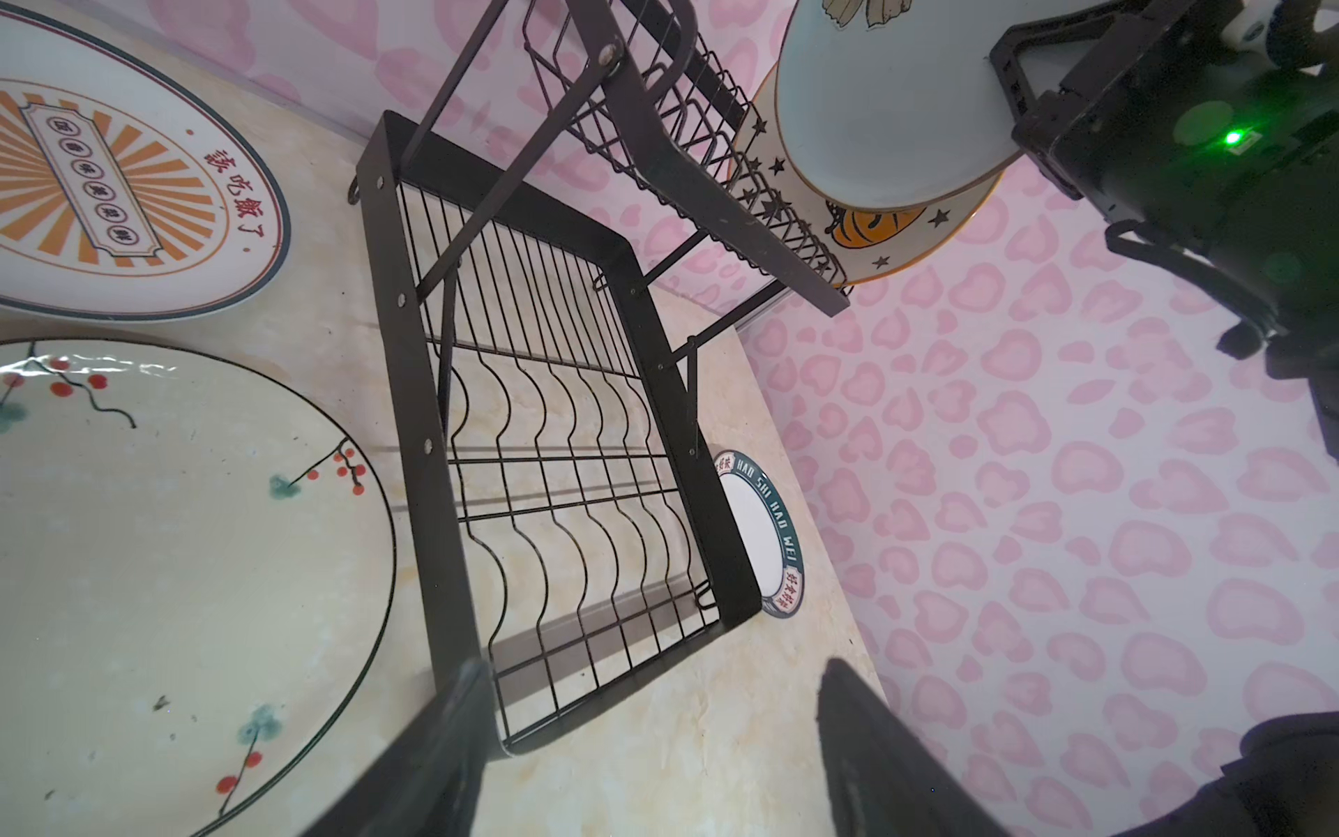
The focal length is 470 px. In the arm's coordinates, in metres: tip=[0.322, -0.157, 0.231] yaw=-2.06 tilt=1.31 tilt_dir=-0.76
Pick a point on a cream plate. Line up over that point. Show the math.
Cream plate: at (141, 201)
Going straight down, the gripper lands at: (289, 791)
Gap right in the picture ≈ -0.186 m
Gap up in the picture ≈ 0.236 m
Picture right, in the arm's axes = (cos(yaw), sin(yaw)) = (cos(-2.06), sin(-2.06)) = (-0.470, -0.883)
Picture up, in the arm's axes = (-sin(yaw), cos(yaw)) = (0.883, -0.470)
Move = gap right × picture right + gap up × picture up = -0.186 × (-0.470, -0.883) + 0.236 × (0.883, -0.470) = (0.296, 0.053) m
Target = tip + move = (0.322, -0.157) + (0.296, 0.053) = (0.618, -0.104) m
Length of the move = √(0.296² + 0.053²) = 0.301 m
Lined up already (within 0.02 m)? 0.301 ≥ 0.02, so no
